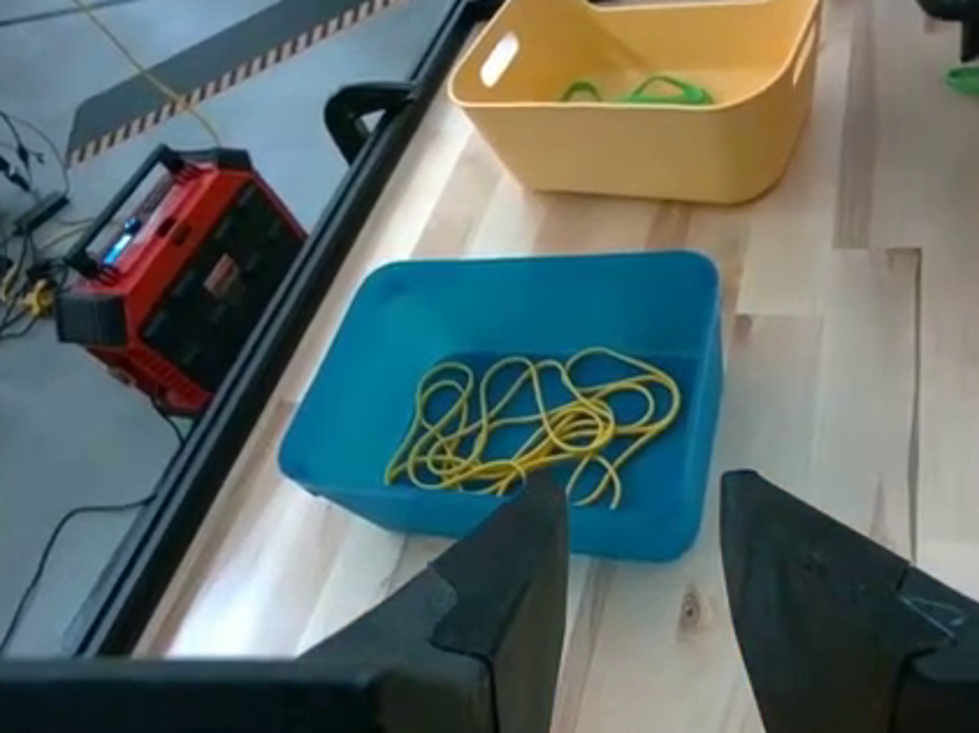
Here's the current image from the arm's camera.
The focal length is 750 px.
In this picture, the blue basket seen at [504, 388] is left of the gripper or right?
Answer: To grasp the blue basket seen at [504, 388], the jaws have to slide left.
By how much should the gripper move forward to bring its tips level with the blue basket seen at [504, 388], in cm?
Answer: Along the tool axis, the blue basket seen at [504, 388] sits beyond the tool tip by 27.6 cm.
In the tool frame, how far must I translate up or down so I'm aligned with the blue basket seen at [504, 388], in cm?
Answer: The up/down offset of the blue basket seen at [504, 388] from the tool axis, in the end effector's frame, is 9.0 cm down.
